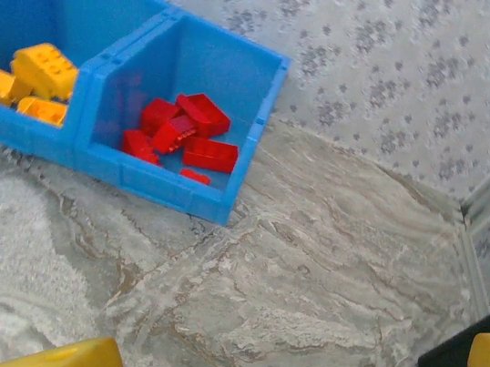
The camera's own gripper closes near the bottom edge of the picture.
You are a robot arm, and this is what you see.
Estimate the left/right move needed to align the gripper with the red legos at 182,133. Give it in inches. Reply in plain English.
Approximately 4.8 inches left.
